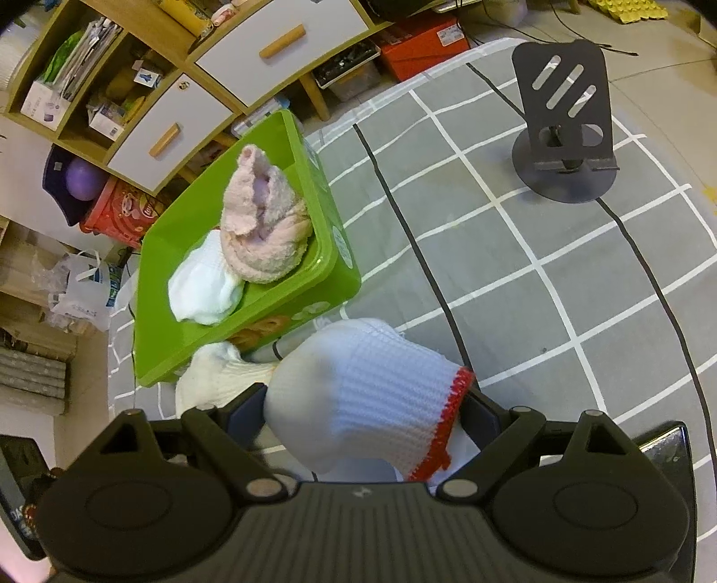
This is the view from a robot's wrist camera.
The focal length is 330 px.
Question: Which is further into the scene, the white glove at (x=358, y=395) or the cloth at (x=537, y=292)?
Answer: the cloth

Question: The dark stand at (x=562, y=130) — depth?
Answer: around 0.153 m

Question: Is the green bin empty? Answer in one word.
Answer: No

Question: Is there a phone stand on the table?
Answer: Yes, a dark stand is on the table.

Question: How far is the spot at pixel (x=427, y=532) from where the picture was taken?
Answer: around 0.044 m

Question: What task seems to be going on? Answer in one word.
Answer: Sorting

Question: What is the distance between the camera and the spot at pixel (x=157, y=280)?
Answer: around 0.358 m

